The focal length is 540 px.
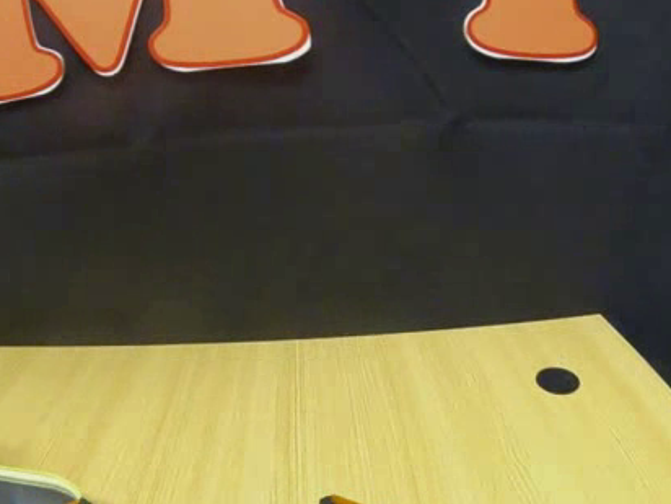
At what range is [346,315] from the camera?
0.63 meters

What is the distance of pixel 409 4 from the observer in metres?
0.45

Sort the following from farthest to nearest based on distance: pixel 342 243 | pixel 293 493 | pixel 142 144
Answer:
pixel 342 243 > pixel 142 144 > pixel 293 493

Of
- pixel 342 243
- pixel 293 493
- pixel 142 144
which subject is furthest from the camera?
pixel 342 243

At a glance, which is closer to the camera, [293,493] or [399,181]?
[293,493]

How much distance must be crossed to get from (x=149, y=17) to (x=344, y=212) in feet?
0.97

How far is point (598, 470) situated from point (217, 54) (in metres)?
0.58

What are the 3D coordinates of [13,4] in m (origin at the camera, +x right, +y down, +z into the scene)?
(-0.294, -0.291, 0.393)

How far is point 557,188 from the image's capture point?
0.56 m

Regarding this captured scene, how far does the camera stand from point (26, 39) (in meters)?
0.41

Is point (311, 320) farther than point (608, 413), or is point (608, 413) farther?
point (311, 320)

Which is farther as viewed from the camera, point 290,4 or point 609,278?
point 609,278

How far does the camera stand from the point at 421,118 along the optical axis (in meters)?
0.50

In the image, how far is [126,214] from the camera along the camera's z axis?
1.740 feet

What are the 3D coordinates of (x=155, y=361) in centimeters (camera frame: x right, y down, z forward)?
(-22.1, 15.5, 61.3)

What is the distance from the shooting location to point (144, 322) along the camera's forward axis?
611 millimetres

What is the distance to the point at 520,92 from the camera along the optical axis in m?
0.50

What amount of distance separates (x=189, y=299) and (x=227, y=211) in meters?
0.14

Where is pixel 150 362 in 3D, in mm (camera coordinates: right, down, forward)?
(-226, 157, 609)

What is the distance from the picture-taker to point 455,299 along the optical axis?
0.63m

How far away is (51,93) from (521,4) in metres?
0.48

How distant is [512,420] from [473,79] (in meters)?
0.39

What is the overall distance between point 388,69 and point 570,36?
8.28 inches
